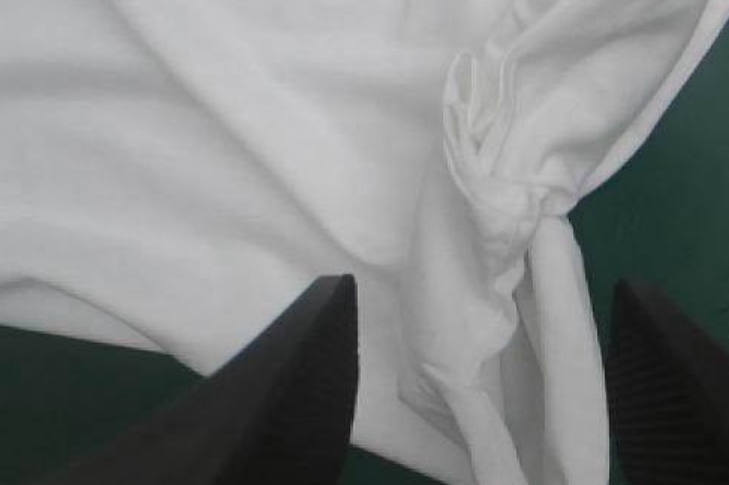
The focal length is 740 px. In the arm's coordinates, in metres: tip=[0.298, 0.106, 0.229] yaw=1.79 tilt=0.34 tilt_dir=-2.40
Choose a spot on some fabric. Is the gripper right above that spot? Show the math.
Fabric: at (307, 44)
Spot straight below the gripper: (544, 205)
Error right in the image ~ -0.088 m
Error up in the image ~ 0.054 m
Image right, in the arm's axes = (cos(yaw), sin(yaw)) = (cos(1.79), sin(1.79)) = (-0.217, 0.976)
Image up, in the arm's axes = (-sin(yaw), cos(yaw)) = (-0.976, -0.217)
Move = error right * image right + error up * image up = -0.088 * (-0.217, 0.976) + 0.054 * (-0.976, -0.217) = (-0.034, -0.098) m
Goal = tip + move = (0.298, 0.106) + (-0.034, -0.098) = (0.264, 0.008) m
Distance to move = sqrt((-0.034)**2 + (-0.098)**2) = 0.104 m
Lined up (within 0.02 m)? 0.104 >= 0.02, so no
